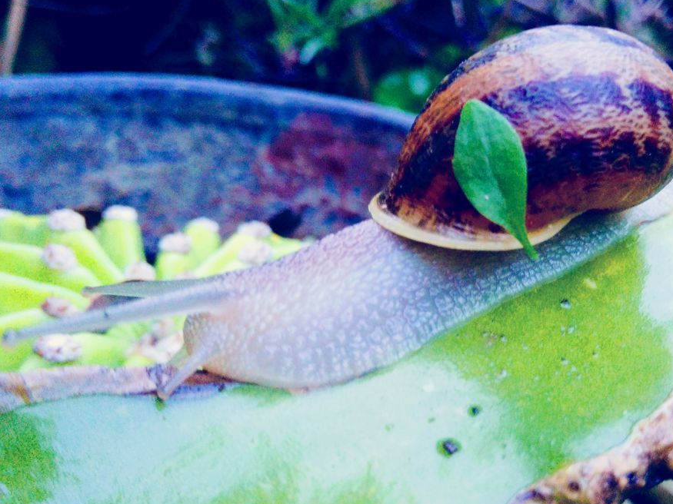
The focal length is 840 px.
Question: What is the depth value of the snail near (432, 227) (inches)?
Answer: 3.4 in.

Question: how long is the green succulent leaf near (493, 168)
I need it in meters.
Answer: 0.015 m.

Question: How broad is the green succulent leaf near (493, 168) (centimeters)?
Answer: 0.6 cm.

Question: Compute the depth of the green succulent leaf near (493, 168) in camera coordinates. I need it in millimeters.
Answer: 77 mm.

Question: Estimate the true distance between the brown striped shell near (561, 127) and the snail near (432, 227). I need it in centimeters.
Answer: 1.6 cm.

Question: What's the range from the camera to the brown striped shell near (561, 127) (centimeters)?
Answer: 7.9 cm.

